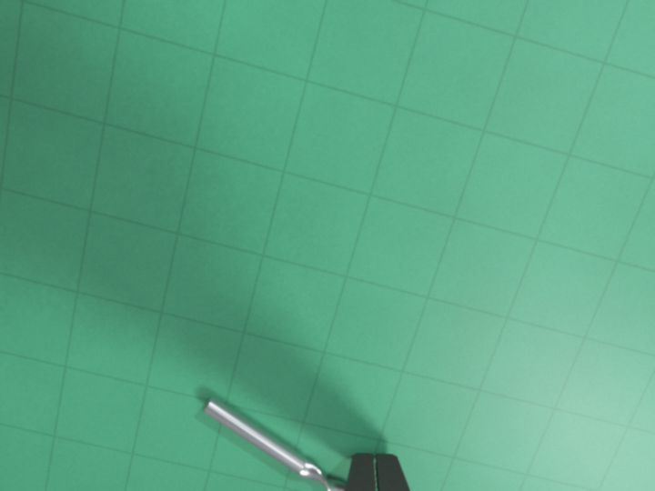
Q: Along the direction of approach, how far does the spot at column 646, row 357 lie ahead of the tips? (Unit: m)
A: About 0.006 m
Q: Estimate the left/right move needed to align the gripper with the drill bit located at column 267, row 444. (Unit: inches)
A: 1.1 in left
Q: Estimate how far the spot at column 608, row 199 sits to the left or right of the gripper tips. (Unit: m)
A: 0.054 m right
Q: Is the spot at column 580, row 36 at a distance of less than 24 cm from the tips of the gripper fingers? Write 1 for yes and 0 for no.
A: 1
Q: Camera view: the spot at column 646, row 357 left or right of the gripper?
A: Right
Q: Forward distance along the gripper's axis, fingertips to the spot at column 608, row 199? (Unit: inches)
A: About 0.3 in
